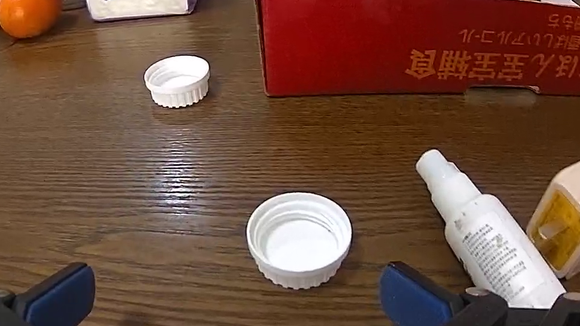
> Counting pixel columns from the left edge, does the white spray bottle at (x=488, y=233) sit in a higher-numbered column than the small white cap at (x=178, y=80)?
Yes.
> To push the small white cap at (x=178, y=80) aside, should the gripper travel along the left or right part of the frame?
Left.
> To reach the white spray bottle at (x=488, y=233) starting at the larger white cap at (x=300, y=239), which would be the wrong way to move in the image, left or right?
Left.
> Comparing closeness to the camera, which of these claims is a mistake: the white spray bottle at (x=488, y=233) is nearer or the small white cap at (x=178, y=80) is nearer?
The small white cap is nearer.
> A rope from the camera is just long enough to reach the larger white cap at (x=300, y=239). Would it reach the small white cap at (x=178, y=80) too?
No.
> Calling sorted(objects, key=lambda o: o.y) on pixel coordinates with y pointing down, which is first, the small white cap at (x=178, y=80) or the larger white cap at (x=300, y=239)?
The small white cap.
